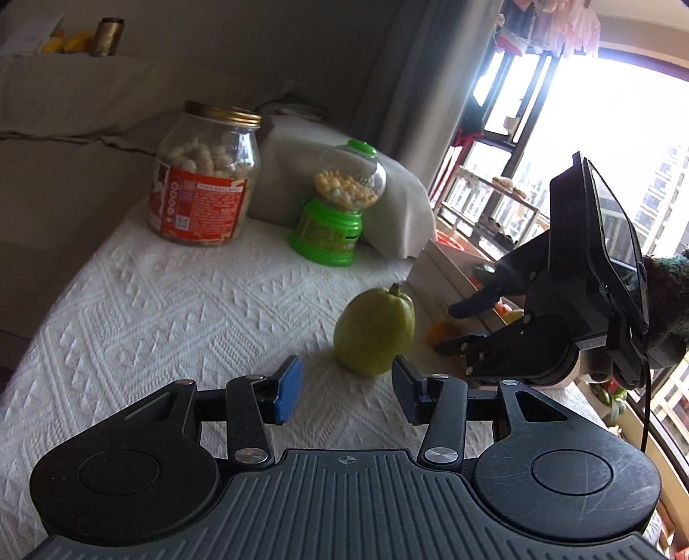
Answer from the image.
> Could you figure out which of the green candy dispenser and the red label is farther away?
The green candy dispenser.
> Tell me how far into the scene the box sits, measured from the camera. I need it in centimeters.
35.6cm.
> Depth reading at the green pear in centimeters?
21.8cm.
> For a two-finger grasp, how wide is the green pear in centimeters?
6.9cm.
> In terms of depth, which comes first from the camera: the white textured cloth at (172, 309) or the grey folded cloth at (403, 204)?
The white textured cloth.
